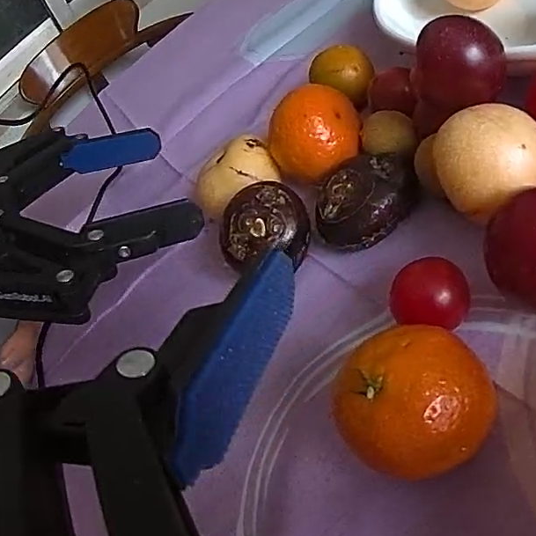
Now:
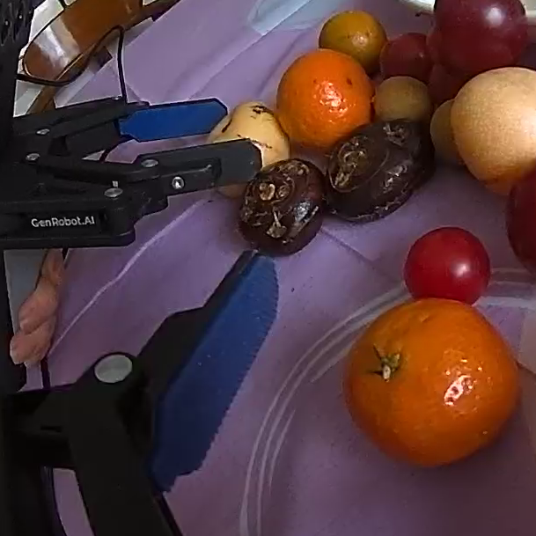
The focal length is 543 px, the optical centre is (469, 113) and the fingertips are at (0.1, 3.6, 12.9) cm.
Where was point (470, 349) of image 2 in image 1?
[448, 371]
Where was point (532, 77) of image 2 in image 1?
[510, 113]
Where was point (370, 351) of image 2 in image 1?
[356, 374]
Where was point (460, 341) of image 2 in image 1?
[439, 364]
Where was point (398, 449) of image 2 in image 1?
[383, 464]
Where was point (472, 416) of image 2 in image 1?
[450, 433]
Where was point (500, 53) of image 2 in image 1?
[479, 89]
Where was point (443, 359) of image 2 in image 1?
[423, 380]
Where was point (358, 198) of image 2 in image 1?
[346, 229]
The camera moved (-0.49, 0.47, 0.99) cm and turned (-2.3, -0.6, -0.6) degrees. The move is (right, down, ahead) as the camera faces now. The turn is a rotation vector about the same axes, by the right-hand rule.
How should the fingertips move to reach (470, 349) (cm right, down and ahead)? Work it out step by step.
Same point in image 1: (448, 371)
Lens distortion: large, but it has little effect on this depth
Without the rotation = (448, 371) rotated by (2.3, 0.6, 0.6) degrees = (451, 344)
Disparity in x = 451 − 470 = -19 px
Pixels from centre = 451 − 469 = -18 px
Depth = (focal length × move right − pixels from centre × move ahead) / disparity = (543 × (-0.49) − (-18) × 0.99) / (-19) = (-266.07 − (-17.82)) / (-19) = -248.25 / (-19) = 13.1 cm
Right of the camera ≈ 0.0 cm
Down from the camera ≈ 6.1 cm
Offset = (right, down, depth) − fingertips = (0.0, 6.1, 13.1) − (0.1, 3.6, 12.9) = (-0.1, 2.5, 0.2) cm
Between the fingers? no
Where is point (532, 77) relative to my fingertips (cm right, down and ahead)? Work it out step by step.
Same point in image 1: (510, 113)
Lens distortion: small
Without the rotation = (510, 113) rotated by (2.3, 0.6, 0.6) degrees = (516, 92)
Disparity in x = 516 − 532 = -16 px
Pixels from centre = 516 − 469 = 47 px
Depth = (focal length × move right − pixels from centre × move ahead) / disparity = (543 × (-0.49) − 47 × 0.99) / (-16) = (-266.07 − 46.53) / (-16) = -312.6 / (-16) = 19.5 cm
Right of the camera = (x − centre x) × depth / focal length = (532 − 469) × 19.5 / 543 = 2.3 cm
Down from the camera = (y − centre y) × depth / focal length = (77 − 113) × 19.5 / 543 = -1.3 cm
Offset = (right, down, depth) − fingertips = (2.3, -1.3, 19.5) − (0.1, 3.6, 12.9) = (2.2, -4.9, 6.6) cm
Between the fingers? no
